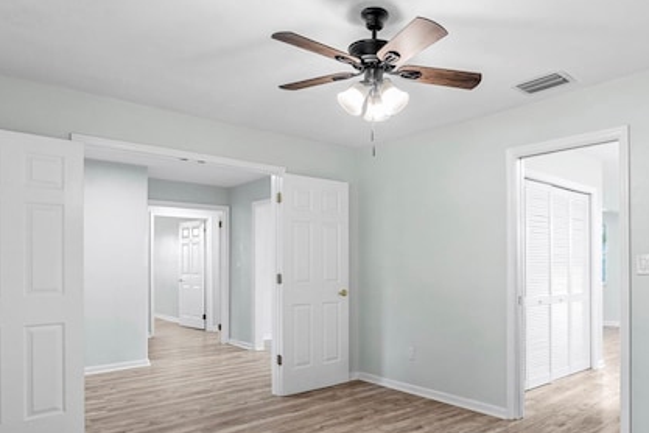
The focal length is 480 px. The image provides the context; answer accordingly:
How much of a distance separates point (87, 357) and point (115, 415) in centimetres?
190

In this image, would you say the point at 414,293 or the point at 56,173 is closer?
the point at 56,173

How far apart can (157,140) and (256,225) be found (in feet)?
10.8

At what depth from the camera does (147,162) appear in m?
6.26

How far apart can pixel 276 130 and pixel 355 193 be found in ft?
3.83

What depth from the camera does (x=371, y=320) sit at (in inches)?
199

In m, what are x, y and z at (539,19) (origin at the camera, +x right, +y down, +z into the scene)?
(1.12, -1.02, 2.42)

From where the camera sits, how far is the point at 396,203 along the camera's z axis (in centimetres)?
484

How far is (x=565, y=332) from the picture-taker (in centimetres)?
492

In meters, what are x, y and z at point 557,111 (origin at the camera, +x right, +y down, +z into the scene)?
(1.76, -0.79, 3.46)

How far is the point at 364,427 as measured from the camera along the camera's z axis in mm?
3563

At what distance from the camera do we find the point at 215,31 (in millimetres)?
2764

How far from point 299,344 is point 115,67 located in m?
2.76

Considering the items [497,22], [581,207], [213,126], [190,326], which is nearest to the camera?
[497,22]

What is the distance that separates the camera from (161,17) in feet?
8.66

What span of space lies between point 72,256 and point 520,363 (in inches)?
136

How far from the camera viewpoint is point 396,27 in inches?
102

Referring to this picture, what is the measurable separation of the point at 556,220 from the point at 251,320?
4499mm

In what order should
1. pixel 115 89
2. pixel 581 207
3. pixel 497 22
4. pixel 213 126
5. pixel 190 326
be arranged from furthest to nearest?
pixel 190 326
pixel 581 207
pixel 213 126
pixel 115 89
pixel 497 22

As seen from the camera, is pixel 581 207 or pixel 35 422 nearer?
pixel 35 422

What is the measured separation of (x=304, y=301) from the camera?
15.4ft

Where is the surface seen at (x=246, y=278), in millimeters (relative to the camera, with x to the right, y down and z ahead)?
(-1146, 953, 7414)

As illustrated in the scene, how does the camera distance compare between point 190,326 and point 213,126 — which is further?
point 190,326
